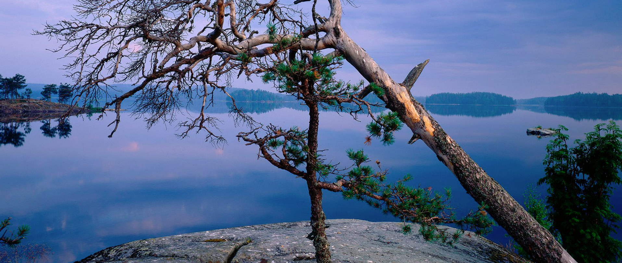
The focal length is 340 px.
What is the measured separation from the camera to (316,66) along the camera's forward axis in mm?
3846

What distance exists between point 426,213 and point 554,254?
3.16 metres

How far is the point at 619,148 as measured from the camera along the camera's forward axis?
764 cm

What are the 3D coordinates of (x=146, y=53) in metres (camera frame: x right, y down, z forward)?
(-2.85, -1.35, 5.84)

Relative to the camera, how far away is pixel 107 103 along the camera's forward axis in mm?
5043

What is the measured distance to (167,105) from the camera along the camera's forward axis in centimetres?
616

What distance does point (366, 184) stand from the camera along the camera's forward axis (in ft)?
15.2

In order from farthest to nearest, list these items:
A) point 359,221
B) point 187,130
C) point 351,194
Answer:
1. point 359,221
2. point 187,130
3. point 351,194

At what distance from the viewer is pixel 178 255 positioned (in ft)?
17.8

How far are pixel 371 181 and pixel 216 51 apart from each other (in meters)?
3.56

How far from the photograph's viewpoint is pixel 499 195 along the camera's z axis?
584 centimetres

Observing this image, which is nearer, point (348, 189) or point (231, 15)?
point (348, 189)

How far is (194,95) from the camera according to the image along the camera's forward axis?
7.04m

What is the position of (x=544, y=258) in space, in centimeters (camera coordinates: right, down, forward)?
(415, 226, 598)

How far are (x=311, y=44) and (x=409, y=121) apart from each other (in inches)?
85.3

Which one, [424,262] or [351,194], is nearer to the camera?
[351,194]

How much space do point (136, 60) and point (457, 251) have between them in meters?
7.27

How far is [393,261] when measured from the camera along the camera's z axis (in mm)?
5496

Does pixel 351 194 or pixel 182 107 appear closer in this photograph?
pixel 351 194

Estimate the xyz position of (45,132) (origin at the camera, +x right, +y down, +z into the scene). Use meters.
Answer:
(-36.91, 0.18, 46.72)

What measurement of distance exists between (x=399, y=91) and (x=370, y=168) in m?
1.83

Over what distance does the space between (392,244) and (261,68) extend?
462cm

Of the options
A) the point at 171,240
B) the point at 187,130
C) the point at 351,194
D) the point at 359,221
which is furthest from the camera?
the point at 359,221
